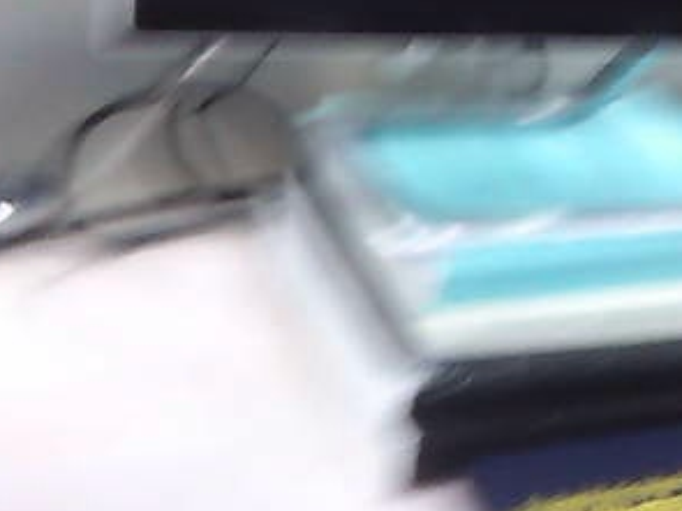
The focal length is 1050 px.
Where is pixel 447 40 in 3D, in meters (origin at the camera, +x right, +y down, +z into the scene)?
(0.051, -0.103, 0.494)

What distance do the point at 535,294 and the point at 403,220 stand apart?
0.078 metres

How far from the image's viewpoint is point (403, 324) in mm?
511

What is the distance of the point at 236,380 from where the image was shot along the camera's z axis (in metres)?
0.544

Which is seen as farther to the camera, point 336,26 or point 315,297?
point 315,297

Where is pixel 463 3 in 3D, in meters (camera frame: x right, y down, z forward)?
(0.058, -0.119, 0.486)

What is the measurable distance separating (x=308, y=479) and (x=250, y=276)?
16.9 centimetres

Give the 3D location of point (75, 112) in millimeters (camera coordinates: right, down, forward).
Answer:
(-155, -84, 618)

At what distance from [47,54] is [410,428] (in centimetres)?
29.4

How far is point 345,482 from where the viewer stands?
493 millimetres

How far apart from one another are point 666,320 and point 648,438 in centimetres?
6.6

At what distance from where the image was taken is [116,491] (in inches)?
18.54

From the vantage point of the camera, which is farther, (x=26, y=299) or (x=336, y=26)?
(x=26, y=299)

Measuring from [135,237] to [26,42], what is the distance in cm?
13.2

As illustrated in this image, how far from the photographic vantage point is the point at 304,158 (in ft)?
2.018

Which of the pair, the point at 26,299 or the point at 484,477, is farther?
the point at 26,299

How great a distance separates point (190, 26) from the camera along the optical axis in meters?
0.442

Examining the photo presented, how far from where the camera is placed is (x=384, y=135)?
580mm

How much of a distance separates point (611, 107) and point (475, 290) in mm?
228

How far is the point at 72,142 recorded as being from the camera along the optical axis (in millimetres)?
628

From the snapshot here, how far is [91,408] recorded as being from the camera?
1.684ft
